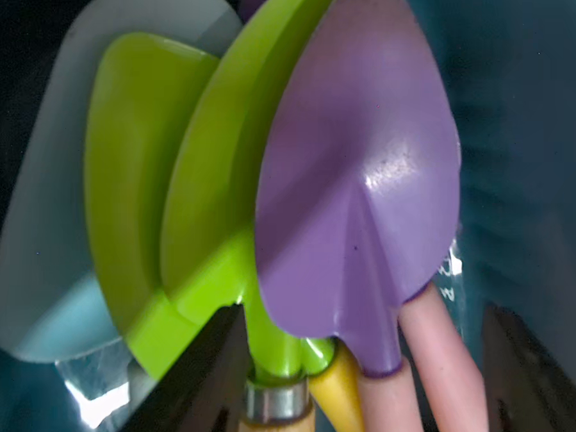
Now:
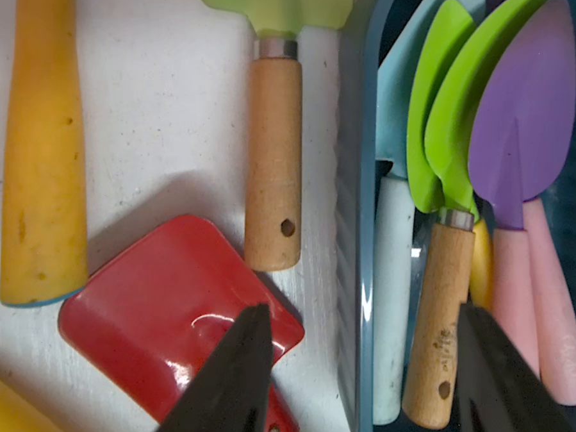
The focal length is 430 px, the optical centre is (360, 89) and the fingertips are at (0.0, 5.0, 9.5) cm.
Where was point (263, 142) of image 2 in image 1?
out of view
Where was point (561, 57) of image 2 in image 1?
[412, 63]
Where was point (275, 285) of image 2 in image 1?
out of view
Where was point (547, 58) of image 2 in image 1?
[389, 71]
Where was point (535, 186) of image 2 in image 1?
[422, 272]
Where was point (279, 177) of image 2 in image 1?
out of view
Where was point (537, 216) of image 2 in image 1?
[431, 316]
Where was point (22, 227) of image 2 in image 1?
out of view
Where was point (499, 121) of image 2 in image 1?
[318, 199]
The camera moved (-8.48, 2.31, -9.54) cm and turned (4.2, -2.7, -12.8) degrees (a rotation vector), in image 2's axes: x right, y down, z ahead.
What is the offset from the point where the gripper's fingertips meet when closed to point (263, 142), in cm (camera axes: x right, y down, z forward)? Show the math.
Match in image 1: out of view, so can't triangulate
Depth by eye ≈ 17.3 cm
Right of the camera = (x - centre x) × depth / focal length = (263 - 360) × 17.3 / 430 = -3.9 cm
Down from the camera = (y - centre y) × depth / focal length = (142 - 89) × 17.3 / 430 = 2.1 cm
Offset = (right, down, depth) - fingertips = (-3.9, 2.1, 17.3) - (0.0, 5.0, 9.5) = (-3.9, -2.9, 7.8) cm
Between the fingers? no
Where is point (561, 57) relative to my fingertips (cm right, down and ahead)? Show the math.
Match in image 1: (412, 63)
Lens distortion: small
With the camera's turn undone = (412, 63) rotated by (-4.2, 2.7, 12.8) degrees = (433, 109)
Shift in x = 433 - 561 = -128 px
Pixels from centre = 433 - 360 = 73 px
Depth = (focal length × move right - pixels from centre × move ahead) / shift = (430 × (-8.48) - 73 × (-9.54)) / (-128) = (-3646.4 - (-696.42)) / (-128) = -2949.98 / (-128) = 23.0 cm
Right of the camera = (x - centre x) × depth / focal length = (561 - 360) × 23.0 / 430 = 10.8 cm
Down from the camera = (y - centre y) × depth / focal length = (57 - 89) × 23.0 / 430 = -1.7 cm
Offset = (right, down, depth) - fingertips = (10.8, -1.7, 23.0) - (0.0, 5.0, 9.5) = (10.8, -6.7, 13.5) cm
Between the fingers? no
